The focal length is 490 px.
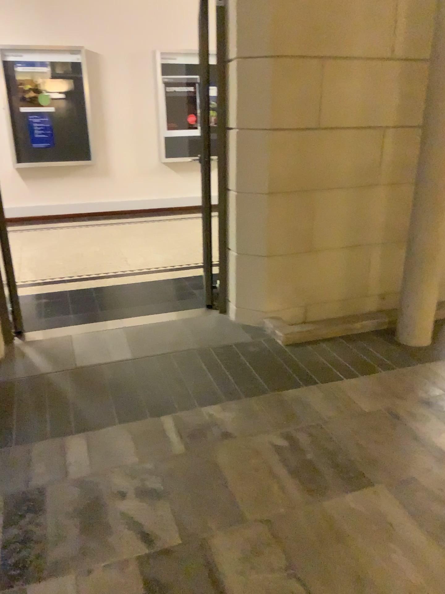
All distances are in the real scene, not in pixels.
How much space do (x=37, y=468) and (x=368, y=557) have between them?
1348 millimetres

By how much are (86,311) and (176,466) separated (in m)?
1.91

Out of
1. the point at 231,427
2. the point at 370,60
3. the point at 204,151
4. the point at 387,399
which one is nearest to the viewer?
the point at 231,427

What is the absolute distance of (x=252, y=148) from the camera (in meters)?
3.06

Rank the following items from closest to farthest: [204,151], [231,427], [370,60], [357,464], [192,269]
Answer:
[357,464] → [231,427] → [370,60] → [204,151] → [192,269]

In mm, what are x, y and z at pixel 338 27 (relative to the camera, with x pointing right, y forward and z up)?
(694, 2916, 1558)

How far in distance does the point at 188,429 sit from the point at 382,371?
1.23m

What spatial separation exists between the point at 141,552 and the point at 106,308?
2.28m

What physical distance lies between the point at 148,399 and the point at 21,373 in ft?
2.61

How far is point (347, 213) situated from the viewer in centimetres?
337

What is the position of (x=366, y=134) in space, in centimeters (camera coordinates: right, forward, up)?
(95, 321, 102)

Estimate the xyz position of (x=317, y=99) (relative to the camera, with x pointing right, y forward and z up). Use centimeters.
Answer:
(59, 301, 117)

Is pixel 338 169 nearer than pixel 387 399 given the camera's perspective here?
No

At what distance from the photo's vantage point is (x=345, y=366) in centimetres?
291

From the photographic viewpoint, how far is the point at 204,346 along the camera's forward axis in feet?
10.3

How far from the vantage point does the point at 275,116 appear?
2.96 m

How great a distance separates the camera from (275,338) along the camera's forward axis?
3.22 metres

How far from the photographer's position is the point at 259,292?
132 inches

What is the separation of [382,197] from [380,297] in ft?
2.44

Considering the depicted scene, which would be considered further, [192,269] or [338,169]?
[192,269]

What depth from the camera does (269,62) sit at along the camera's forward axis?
285 centimetres

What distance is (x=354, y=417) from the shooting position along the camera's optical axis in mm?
2434

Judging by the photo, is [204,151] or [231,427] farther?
[204,151]
